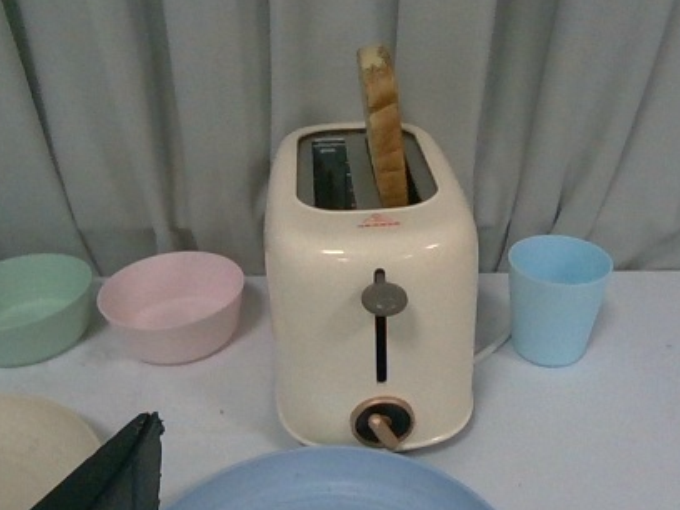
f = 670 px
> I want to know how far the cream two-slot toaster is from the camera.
14.3 inches.
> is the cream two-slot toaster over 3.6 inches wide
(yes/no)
Yes.
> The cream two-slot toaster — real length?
Roughly 7.1 inches at its longest.
